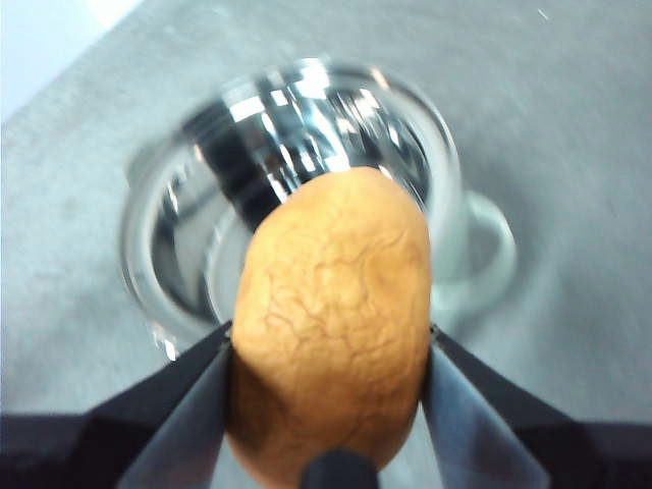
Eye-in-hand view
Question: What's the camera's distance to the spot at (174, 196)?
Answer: The spot at (174, 196) is at a depth of 35.8 cm.

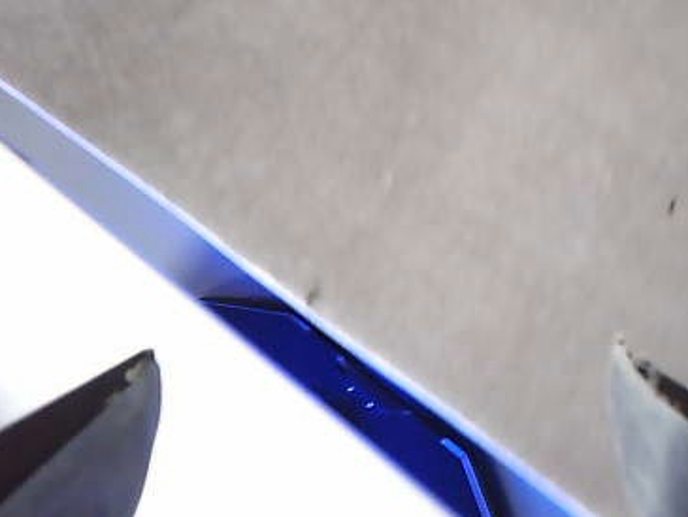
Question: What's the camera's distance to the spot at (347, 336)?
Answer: The spot at (347, 336) is at a depth of 37.4 cm.

